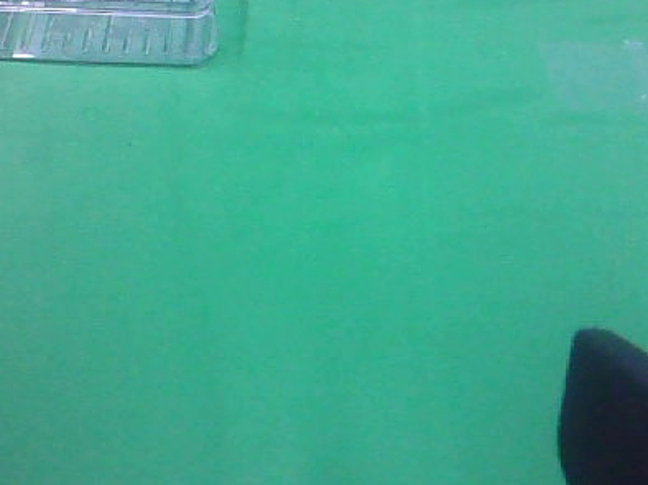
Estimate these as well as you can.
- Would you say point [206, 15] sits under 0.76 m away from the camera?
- Yes.
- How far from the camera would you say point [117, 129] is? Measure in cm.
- Approximately 39.8 cm.
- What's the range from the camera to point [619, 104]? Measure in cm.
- Approximately 42.2 cm.
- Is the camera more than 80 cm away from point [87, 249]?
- No.
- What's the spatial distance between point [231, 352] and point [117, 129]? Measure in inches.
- Approximately 5.2 in.
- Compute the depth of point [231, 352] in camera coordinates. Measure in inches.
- Approximately 13.6 in.
